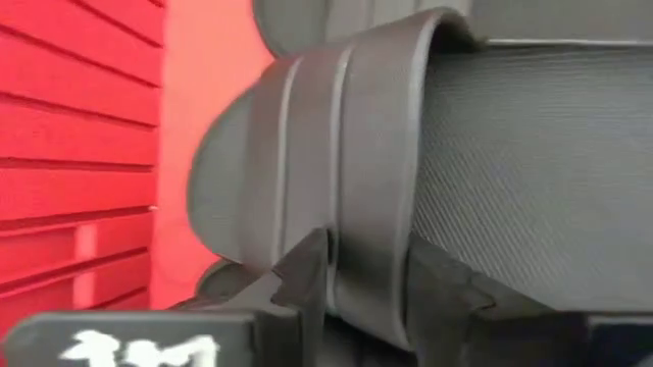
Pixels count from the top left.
- pixel [54, 92] vs pixel [385, 243] depth delta: 4in
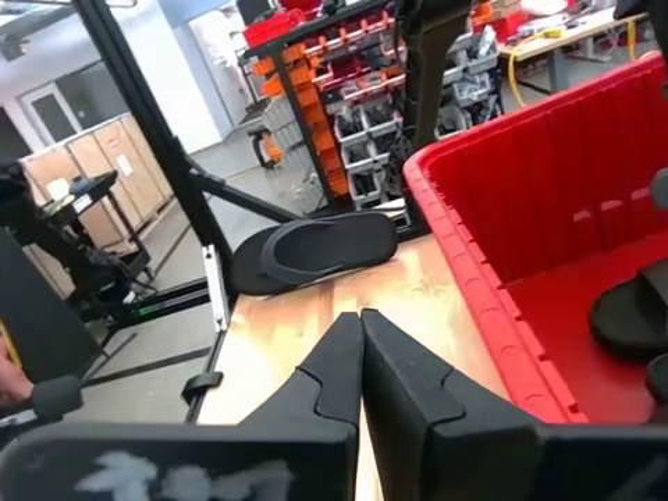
- pixel [102, 189] vs pixel [350, 305] depth delta: 97in
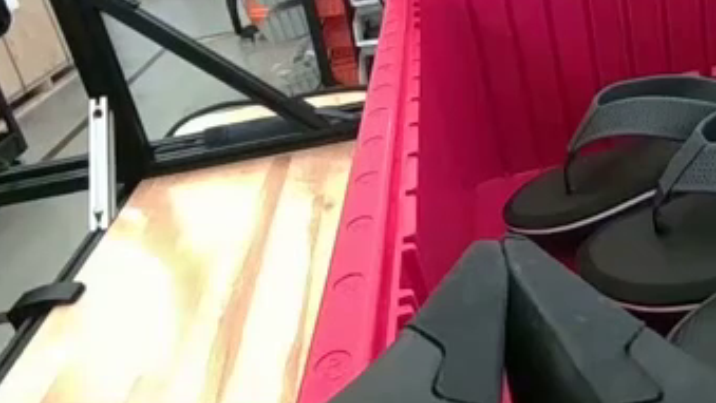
- pixel [36, 361] vs pixel [488, 266] depth delta: 19in
